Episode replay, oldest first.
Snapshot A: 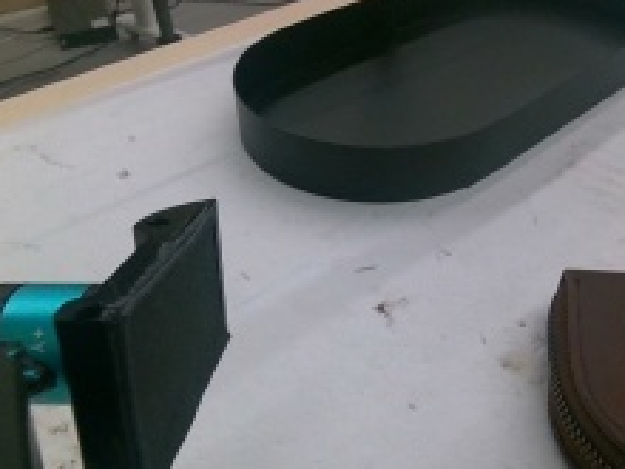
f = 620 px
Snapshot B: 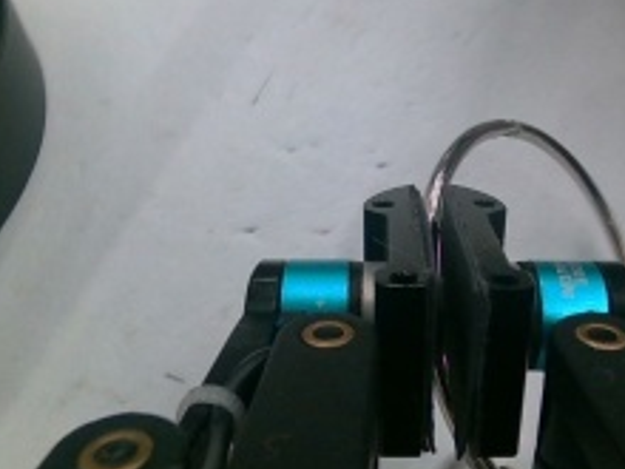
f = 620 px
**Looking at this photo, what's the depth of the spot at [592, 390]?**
approximately 6.1 cm

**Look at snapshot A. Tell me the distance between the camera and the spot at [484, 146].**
approximately 27.7 cm

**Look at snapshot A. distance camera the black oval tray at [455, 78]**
approximately 37.2 cm

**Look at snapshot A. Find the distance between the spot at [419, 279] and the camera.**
approximately 24.3 cm

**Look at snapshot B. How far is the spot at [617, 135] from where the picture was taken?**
approximately 18.4 cm

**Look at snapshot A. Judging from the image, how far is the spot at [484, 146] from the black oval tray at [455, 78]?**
approximately 11.0 cm

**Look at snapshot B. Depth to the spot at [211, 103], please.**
approximately 18.4 cm

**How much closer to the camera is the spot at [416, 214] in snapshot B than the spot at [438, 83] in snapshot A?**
26.1 cm

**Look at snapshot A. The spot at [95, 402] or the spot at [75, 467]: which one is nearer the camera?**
the spot at [95, 402]

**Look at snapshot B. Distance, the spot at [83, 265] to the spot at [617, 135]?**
approximately 15.8 cm

